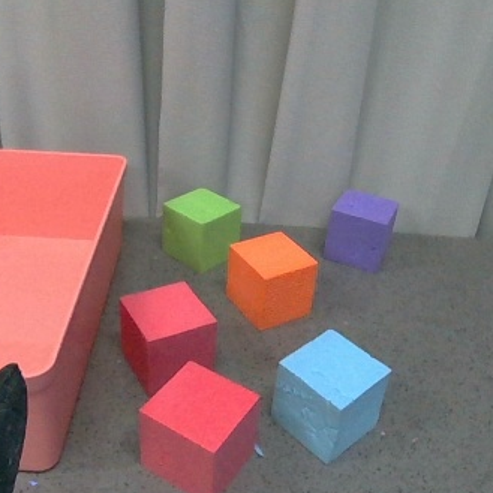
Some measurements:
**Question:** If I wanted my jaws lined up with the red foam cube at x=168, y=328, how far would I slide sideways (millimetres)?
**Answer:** left: 46 mm

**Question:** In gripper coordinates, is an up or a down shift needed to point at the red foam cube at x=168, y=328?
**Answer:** down

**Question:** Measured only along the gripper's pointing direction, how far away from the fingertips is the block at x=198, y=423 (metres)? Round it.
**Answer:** 0.21 m

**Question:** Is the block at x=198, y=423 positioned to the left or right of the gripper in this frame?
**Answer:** left

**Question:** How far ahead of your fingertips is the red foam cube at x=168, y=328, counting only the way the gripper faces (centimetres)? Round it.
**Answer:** 30 cm

